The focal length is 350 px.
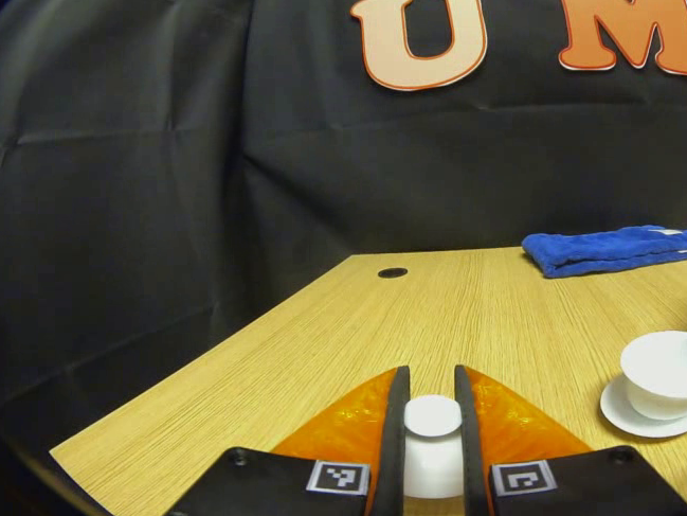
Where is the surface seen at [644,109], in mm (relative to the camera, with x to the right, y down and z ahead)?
(568, -326, 400)

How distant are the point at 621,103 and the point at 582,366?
58.4 centimetres

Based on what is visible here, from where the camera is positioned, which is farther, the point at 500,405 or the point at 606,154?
the point at 606,154

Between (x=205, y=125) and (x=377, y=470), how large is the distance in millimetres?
708

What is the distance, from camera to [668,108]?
0.37 metres

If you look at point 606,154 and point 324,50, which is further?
point 324,50

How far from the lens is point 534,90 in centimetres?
50.6

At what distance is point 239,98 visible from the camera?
2.373 feet

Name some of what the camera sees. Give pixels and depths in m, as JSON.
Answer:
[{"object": "teacup lid", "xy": [433, 419], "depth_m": 0.104}, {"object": "white saucer", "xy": [650, 416], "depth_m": 0.134}, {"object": "white round teacup", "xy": [678, 363], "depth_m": 0.138}, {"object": "folded blue cloth", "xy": [618, 244], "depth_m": 0.436}, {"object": "light wooden table", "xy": [385, 318], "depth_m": 0.455}]

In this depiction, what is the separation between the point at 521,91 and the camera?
0.52m

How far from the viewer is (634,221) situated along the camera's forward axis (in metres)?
0.50

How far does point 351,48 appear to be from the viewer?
64.3cm

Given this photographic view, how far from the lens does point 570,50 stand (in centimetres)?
43.0

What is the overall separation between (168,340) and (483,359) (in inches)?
19.80

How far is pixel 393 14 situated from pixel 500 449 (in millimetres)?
846

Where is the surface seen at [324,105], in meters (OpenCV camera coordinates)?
(-0.061, -0.395, 0.716)

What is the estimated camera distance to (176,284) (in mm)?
550

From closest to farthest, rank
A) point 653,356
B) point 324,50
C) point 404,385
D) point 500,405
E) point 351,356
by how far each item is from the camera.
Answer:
point 500,405 < point 404,385 < point 653,356 < point 351,356 < point 324,50
